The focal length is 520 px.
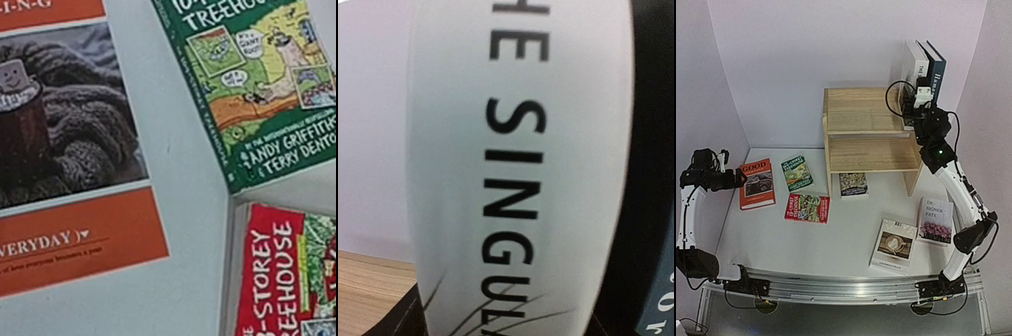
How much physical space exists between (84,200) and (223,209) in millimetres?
125

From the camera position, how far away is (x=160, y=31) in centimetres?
44.7

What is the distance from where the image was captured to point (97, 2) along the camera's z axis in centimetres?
38.9

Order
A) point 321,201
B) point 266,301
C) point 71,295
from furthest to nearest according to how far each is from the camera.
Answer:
point 321,201
point 266,301
point 71,295

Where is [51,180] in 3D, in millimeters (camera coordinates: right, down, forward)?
(-78, 8, 344)

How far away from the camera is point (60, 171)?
0.347m

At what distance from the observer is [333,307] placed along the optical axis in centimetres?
40.8

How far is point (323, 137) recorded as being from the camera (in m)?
0.436

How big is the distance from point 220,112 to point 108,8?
0.441 ft

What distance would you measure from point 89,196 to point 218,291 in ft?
0.429

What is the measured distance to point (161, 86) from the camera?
1.422 ft

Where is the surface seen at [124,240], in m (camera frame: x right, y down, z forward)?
(-0.029, 0.048, 0.346)

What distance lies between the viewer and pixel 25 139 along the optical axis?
1.138 feet

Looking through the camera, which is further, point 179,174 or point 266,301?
point 179,174

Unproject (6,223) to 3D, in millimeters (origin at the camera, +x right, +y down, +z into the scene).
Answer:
(-105, 35, 328)

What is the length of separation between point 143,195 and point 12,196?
0.290 feet

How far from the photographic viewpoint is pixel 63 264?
33.0cm

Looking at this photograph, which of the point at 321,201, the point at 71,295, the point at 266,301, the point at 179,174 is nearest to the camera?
the point at 71,295

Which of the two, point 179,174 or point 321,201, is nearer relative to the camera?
point 179,174

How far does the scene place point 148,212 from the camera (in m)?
0.355

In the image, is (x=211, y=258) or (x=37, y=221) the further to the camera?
(x=211, y=258)

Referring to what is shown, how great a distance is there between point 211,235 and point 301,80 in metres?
0.158

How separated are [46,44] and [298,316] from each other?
11.20 inches
